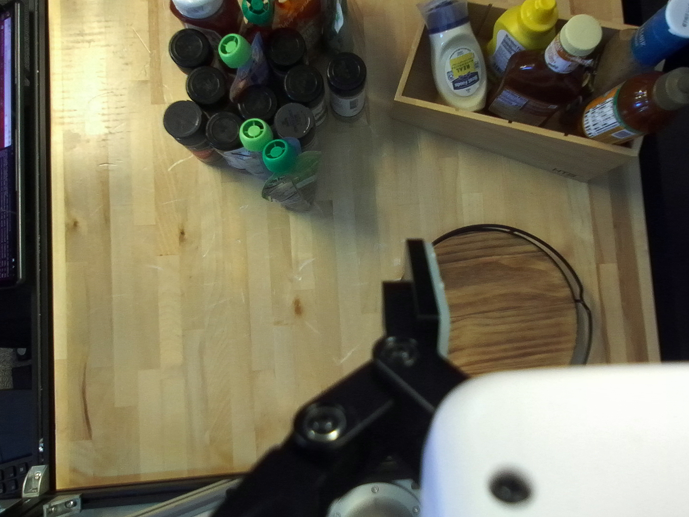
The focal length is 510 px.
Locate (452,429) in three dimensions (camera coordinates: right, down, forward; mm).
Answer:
(16, 25, 73)

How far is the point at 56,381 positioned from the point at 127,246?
18.5 centimetres

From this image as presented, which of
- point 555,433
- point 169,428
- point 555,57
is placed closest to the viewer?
point 555,433

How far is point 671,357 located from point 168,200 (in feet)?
2.557

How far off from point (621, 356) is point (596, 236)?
0.157 m

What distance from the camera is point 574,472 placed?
6.4 cm

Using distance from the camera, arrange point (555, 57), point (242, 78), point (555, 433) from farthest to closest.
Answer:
1. point (242, 78)
2. point (555, 57)
3. point (555, 433)

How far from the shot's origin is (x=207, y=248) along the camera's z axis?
2.129 ft

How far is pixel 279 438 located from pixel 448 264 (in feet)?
0.981

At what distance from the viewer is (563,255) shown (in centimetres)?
64.0

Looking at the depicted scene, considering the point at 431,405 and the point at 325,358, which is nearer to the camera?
the point at 431,405

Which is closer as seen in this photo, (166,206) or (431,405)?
(431,405)

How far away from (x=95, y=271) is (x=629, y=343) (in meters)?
0.683

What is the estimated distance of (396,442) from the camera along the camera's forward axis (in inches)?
4.20

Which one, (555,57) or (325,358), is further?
(325,358)

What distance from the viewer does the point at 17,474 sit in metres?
0.811

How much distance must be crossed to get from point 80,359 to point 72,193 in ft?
0.684

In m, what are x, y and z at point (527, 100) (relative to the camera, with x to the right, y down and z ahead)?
(0.208, -0.180, 0.563)

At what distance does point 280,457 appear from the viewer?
9.3 centimetres

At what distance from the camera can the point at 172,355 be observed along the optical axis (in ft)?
2.102

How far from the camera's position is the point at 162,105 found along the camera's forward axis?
66.2 cm

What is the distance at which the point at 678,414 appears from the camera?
70 millimetres

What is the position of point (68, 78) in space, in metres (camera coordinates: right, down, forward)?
(-0.355, -0.233, 0.667)
